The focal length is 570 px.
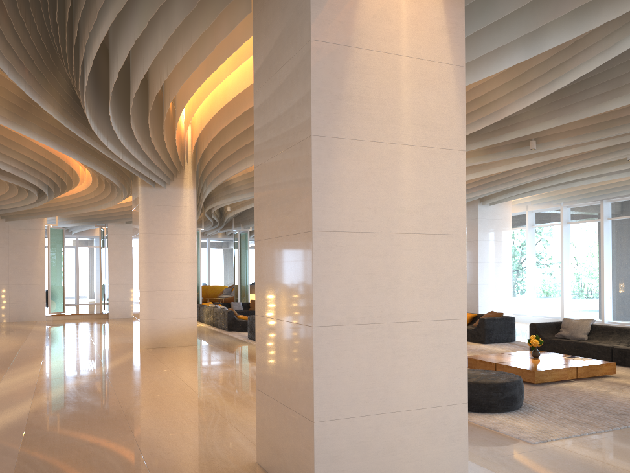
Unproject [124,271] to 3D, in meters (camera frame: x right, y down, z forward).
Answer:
(-7.08, 1.32, 21.55)

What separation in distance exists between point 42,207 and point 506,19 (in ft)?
55.7

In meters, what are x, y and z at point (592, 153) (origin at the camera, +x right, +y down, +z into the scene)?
(4.83, -1.45, 9.98)

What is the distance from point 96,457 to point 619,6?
5.59 meters

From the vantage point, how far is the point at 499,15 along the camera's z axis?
15.7ft

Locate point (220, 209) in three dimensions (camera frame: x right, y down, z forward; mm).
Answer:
(-3374, -949, 20737)

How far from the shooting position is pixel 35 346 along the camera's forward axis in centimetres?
1311

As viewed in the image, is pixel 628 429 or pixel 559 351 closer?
pixel 628 429

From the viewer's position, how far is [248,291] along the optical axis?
23690 millimetres

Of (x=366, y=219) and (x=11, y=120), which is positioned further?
(x=11, y=120)

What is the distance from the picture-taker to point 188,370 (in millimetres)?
9547

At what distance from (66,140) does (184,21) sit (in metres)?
4.19

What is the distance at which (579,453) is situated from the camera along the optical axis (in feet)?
15.9

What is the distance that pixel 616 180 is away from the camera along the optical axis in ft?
45.3

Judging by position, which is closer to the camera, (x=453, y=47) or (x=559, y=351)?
(x=453, y=47)

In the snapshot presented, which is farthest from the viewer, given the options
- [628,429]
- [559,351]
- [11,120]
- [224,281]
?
[224,281]

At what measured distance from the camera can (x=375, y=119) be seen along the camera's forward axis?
4004 mm

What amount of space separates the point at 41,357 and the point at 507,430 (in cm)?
930

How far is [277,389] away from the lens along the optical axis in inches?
170

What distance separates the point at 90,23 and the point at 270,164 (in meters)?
1.89

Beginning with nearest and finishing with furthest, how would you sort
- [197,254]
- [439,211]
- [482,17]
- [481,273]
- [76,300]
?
[439,211] < [482,17] < [481,273] < [197,254] < [76,300]

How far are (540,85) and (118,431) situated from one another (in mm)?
5728

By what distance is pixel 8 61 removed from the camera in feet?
18.6
